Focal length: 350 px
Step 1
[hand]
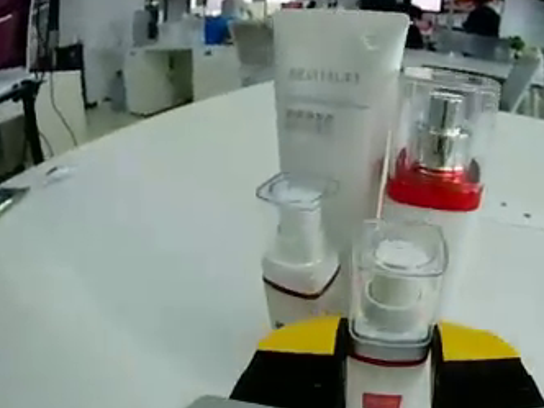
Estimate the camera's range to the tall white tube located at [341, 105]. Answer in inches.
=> 5.1 inches
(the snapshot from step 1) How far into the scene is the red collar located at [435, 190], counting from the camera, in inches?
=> 4.6 inches
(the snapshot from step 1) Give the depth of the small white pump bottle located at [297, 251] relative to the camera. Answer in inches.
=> 5.4 inches
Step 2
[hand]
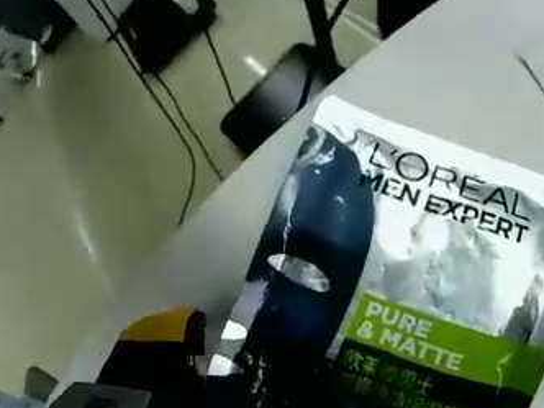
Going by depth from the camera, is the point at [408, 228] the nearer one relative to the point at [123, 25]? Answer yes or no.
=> Yes
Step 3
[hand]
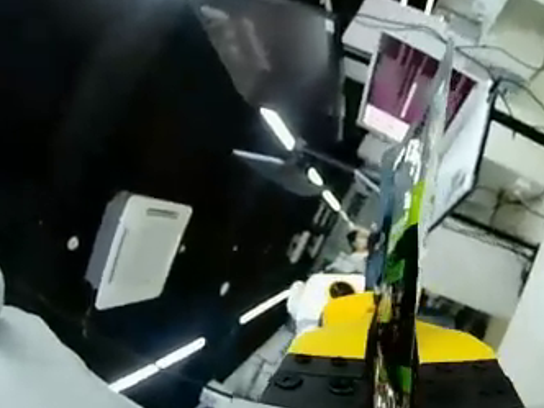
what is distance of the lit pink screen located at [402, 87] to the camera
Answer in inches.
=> 26.5 inches
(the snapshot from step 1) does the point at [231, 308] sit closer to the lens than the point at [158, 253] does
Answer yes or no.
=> Yes
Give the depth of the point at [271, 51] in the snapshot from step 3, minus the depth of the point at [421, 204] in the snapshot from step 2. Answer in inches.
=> 22.4 inches
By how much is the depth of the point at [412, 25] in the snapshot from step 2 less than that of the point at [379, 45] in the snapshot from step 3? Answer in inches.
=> 19.2 inches
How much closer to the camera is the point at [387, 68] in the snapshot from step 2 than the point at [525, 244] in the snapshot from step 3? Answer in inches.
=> 44.7 inches
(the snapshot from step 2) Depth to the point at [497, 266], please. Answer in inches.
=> 4.0 inches
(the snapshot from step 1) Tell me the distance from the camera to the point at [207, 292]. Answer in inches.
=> 10.2 inches
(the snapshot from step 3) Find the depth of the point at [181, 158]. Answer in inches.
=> 120.7 inches
